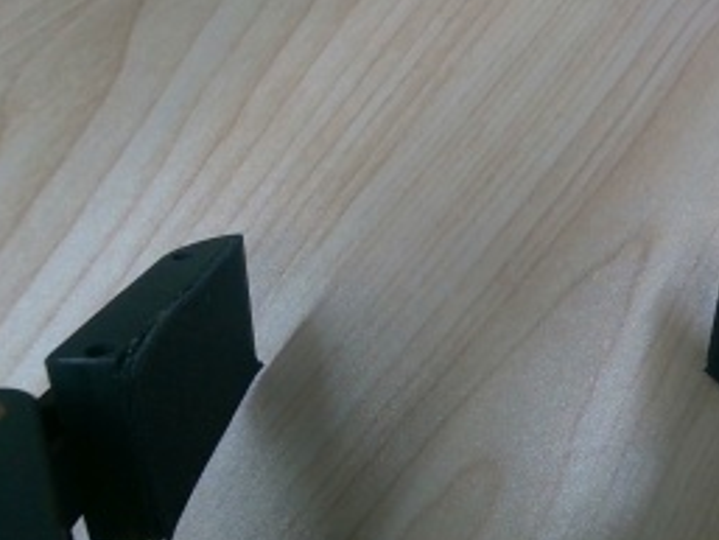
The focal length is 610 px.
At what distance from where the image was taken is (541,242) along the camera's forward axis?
109 mm

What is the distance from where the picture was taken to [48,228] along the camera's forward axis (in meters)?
0.129

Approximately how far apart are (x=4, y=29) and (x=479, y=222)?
12.2 centimetres

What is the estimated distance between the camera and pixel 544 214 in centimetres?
11.1

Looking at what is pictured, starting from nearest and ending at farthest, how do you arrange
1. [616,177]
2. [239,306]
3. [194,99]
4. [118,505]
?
1. [118,505]
2. [239,306]
3. [616,177]
4. [194,99]

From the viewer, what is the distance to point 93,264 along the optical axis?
12.4 centimetres

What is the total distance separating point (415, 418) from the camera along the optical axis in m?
0.102

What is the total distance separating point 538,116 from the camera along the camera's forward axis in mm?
119

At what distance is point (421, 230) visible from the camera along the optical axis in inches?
4.50

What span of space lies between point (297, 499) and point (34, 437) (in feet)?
0.161

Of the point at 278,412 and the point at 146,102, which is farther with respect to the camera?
the point at 146,102

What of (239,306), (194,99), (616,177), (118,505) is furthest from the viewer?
(194,99)

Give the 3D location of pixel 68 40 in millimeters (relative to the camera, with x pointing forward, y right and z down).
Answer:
(148, -66, -53)

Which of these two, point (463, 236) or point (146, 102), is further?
point (146, 102)

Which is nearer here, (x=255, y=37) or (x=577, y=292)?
(x=577, y=292)

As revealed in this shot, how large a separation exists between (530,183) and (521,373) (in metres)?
0.037

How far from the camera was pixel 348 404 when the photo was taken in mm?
105

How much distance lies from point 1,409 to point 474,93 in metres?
0.097

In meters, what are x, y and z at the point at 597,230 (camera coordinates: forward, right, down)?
(0.108, 0.044, -0.007)

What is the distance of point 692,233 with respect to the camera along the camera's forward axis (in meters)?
0.105

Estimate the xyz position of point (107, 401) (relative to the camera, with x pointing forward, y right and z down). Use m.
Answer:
(0.065, -0.025, 0.013)

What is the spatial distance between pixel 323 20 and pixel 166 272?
0.081m

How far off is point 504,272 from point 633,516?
4.5 cm
